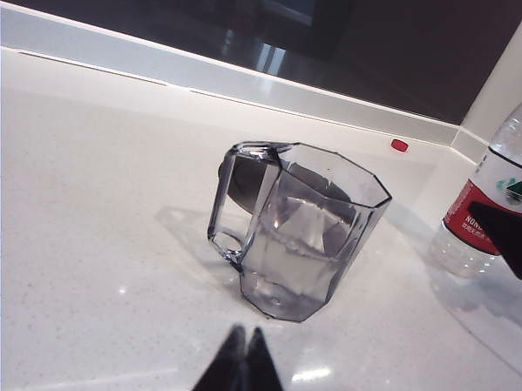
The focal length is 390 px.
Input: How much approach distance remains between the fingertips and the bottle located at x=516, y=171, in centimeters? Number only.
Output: 25.9
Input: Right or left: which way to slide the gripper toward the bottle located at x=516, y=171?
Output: right
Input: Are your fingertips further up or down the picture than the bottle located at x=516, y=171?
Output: down
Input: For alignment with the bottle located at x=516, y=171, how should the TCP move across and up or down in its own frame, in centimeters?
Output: right 21.6, then down 8.7
